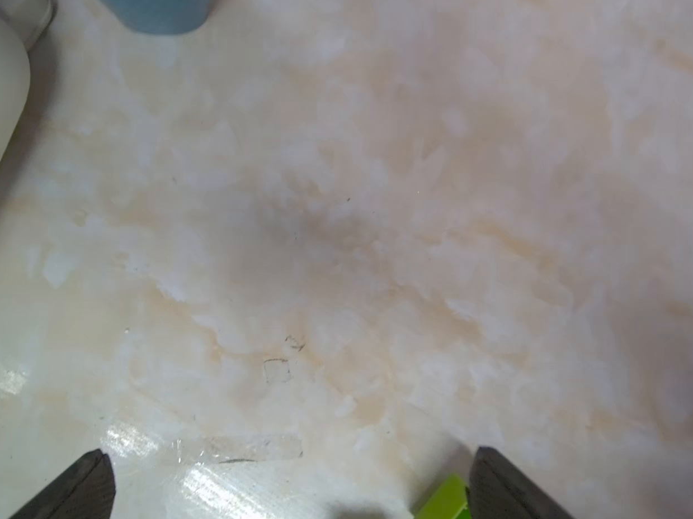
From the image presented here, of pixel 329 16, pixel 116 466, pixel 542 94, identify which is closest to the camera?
pixel 116 466

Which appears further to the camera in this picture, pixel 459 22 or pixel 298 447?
pixel 459 22

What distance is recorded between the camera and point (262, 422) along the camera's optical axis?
0.589 feet

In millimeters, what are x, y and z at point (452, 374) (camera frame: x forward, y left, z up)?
(205, -52, -55)

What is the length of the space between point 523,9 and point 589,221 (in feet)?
0.384

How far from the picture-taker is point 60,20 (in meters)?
0.170

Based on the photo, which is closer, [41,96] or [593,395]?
[41,96]

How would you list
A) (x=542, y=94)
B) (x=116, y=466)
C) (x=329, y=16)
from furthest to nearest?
1. (x=542, y=94)
2. (x=329, y=16)
3. (x=116, y=466)

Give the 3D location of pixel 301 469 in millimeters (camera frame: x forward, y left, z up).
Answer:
(183, 23, -97)

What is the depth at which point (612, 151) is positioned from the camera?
23.7 centimetres

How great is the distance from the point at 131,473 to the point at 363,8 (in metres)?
0.253

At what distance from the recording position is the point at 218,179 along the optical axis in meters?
0.183

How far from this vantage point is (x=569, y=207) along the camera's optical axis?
22.8 cm

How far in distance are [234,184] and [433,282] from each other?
11.4 centimetres

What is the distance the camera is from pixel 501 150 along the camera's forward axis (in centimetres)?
22.2

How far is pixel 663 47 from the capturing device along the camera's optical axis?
0.823 ft

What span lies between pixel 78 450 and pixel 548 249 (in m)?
0.257

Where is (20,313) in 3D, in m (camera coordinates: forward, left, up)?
(0.156, 0.156, -0.024)

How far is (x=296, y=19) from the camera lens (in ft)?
0.655

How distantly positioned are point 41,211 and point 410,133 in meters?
0.192

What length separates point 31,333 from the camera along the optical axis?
6.15 inches

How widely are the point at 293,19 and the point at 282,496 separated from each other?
0.230 m

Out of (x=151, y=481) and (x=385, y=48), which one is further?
(x=385, y=48)
